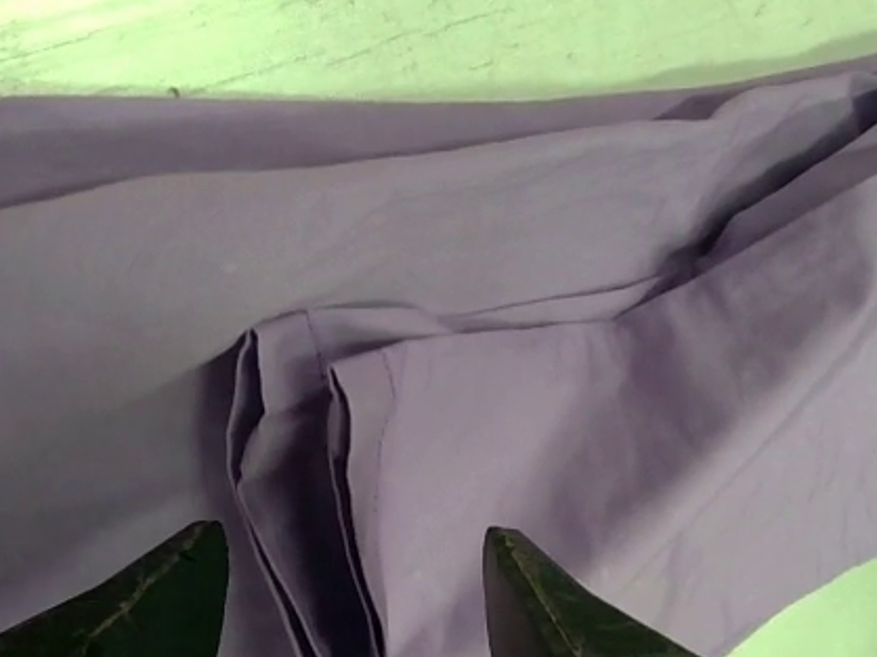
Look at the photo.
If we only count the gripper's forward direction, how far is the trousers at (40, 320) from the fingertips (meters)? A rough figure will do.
Along where the gripper points, the separation between its tips and the trousers at (40, 320) is 0.02 meters.

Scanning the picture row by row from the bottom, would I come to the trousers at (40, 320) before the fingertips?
No.

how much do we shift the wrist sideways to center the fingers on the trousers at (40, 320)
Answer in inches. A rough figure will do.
Centering the tool tip on the trousers at (40, 320) calls for a sideways translation of 2 inches left.

